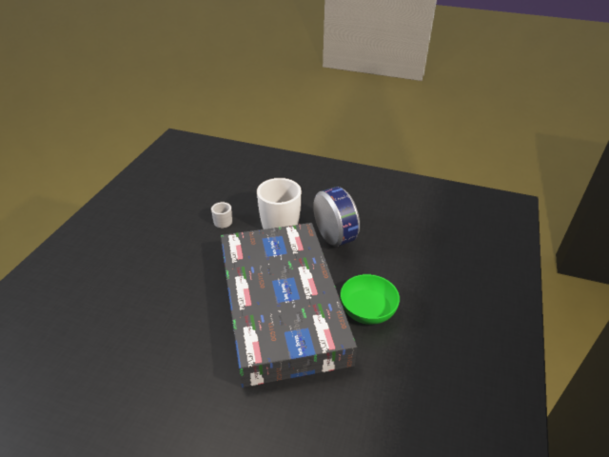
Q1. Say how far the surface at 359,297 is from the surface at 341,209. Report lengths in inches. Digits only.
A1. 4.9

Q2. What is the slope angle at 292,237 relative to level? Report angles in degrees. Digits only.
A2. 0

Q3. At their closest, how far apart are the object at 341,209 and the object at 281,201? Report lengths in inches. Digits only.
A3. 0.8

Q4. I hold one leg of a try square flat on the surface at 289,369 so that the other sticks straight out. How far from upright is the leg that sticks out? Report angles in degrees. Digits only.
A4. 90

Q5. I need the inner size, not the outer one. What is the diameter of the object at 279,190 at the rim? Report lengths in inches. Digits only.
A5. 2.3

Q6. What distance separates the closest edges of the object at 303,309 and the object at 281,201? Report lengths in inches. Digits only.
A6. 0.7

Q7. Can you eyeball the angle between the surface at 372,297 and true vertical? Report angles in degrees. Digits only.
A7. 90

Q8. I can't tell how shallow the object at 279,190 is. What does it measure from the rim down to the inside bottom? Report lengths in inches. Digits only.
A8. 2.5

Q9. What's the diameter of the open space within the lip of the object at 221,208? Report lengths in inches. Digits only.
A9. 1.0

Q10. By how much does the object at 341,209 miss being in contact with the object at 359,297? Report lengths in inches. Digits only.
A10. 2.5

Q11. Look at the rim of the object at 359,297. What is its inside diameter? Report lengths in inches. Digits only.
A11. 2.9

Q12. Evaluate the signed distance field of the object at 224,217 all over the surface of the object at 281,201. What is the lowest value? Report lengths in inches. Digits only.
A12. 1.8

